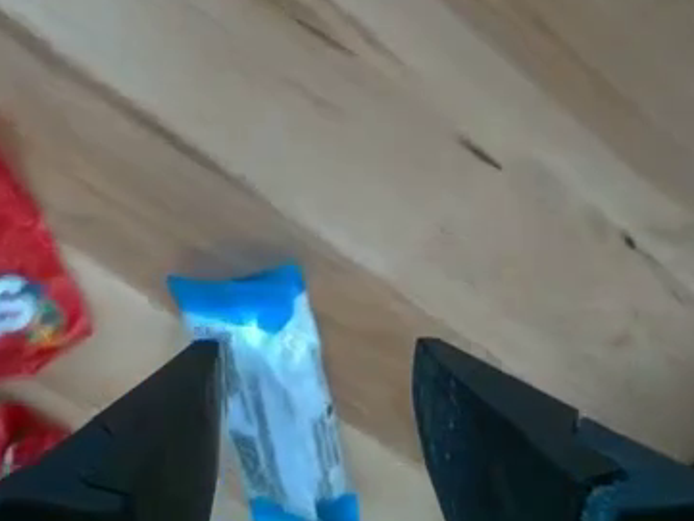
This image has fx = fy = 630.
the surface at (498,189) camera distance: 14.1 cm.
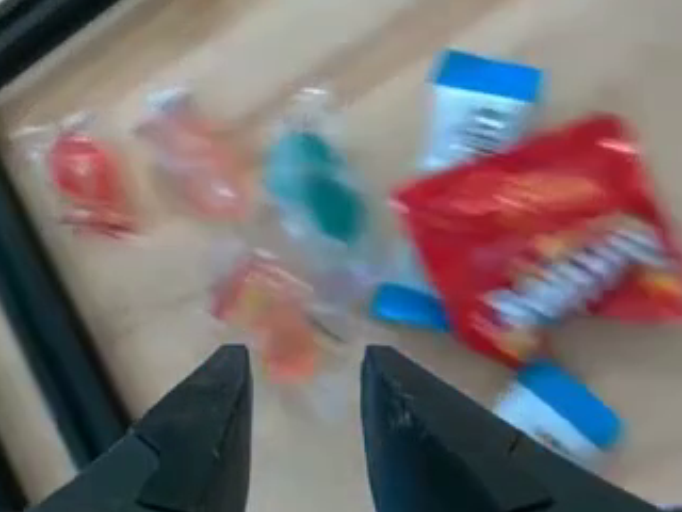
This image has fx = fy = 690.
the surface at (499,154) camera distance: 23.9 cm.
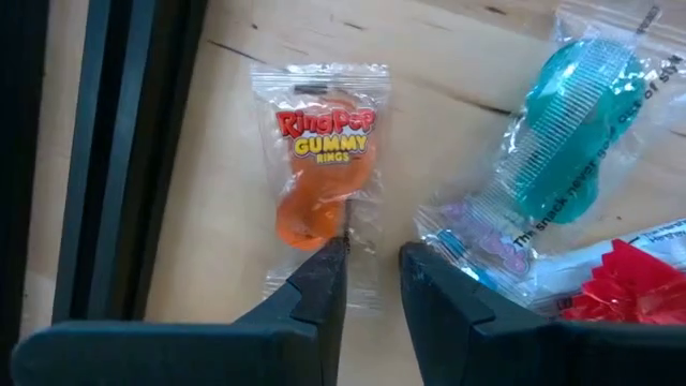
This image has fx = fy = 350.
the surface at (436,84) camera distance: 9.7 cm.
